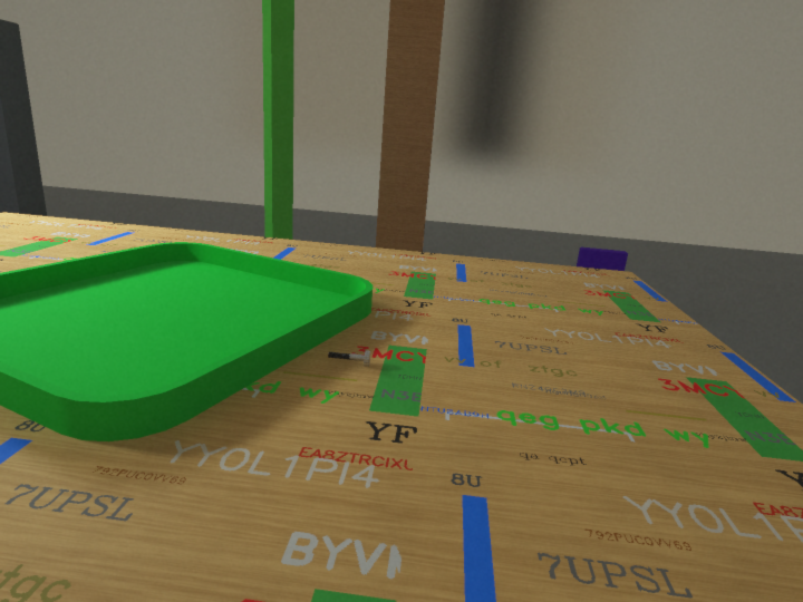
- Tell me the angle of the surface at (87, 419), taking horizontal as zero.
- 90 degrees
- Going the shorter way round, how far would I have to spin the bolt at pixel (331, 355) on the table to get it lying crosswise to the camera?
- 5 degrees
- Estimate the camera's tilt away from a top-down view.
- 71 degrees
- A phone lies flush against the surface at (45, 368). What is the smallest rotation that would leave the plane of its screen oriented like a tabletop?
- 0 degrees
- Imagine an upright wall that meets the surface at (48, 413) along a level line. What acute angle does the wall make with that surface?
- 0 degrees
